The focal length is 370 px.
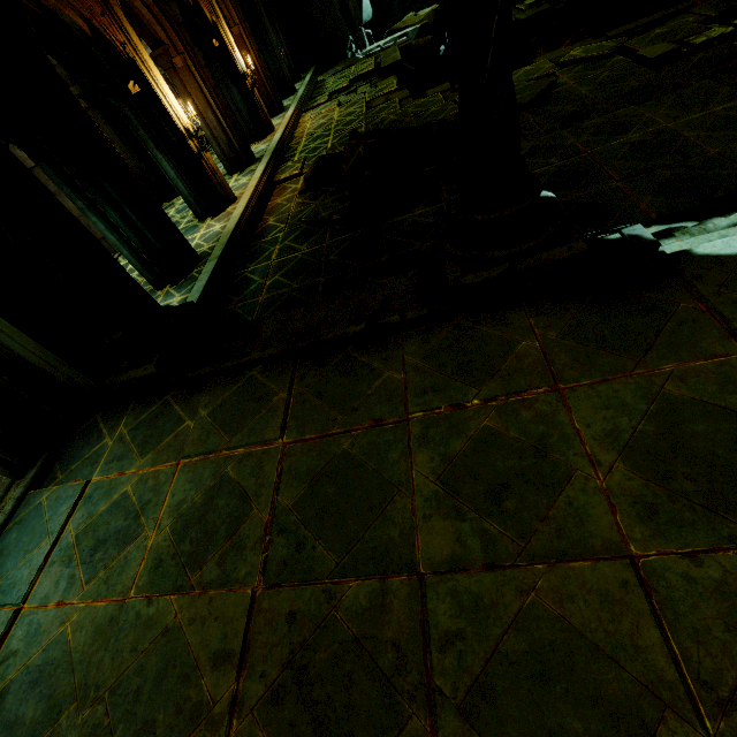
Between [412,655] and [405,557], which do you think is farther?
[405,557]

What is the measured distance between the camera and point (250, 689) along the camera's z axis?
2084 mm

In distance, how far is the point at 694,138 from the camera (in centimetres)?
521

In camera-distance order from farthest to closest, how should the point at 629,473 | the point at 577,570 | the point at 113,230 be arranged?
1. the point at 113,230
2. the point at 629,473
3. the point at 577,570

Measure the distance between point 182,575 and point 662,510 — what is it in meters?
3.10

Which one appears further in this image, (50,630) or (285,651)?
(50,630)

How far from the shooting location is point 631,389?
2.42 meters

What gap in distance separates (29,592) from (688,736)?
4401 mm

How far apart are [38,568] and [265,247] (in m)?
6.40

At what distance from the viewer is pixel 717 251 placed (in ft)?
9.31

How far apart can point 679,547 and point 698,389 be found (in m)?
1.01

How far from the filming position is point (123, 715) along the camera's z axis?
7.19ft

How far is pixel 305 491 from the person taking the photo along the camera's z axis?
282 cm

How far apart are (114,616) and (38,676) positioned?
1.95ft

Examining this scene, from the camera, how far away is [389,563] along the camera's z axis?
2.28m

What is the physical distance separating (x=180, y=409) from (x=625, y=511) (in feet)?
13.0

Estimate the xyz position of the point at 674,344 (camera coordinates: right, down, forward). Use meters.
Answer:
(2.09, -0.16, 2.52)

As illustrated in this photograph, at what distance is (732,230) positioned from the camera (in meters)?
3.07

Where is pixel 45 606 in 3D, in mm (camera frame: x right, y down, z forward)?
(-2571, 1893, 2934)

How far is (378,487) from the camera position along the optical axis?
8.63 feet

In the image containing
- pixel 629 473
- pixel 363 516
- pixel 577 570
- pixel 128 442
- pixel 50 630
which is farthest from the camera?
pixel 128 442

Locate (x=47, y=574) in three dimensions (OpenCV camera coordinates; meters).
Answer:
(-2.73, 1.75, 3.14)

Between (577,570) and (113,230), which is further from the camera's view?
(113,230)
